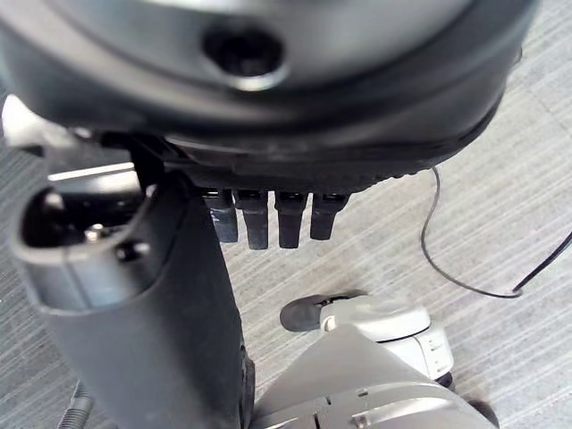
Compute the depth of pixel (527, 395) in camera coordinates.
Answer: 0.478 m
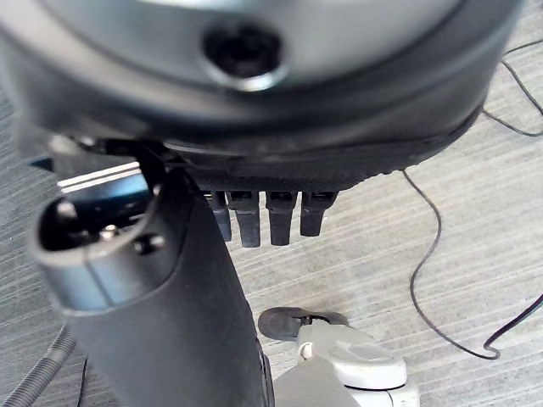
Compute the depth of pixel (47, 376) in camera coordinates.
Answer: 0.451 m
